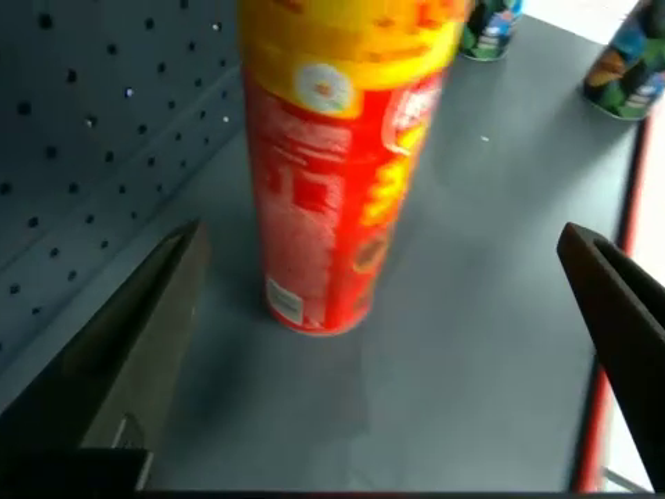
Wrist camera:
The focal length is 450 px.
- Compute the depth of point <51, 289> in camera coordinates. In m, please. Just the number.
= 0.254
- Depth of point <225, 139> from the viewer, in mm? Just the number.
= 350
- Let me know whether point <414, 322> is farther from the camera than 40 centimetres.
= No.
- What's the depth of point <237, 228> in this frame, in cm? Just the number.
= 30.8
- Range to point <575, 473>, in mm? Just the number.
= 232
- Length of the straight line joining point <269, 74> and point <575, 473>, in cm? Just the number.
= 24.4
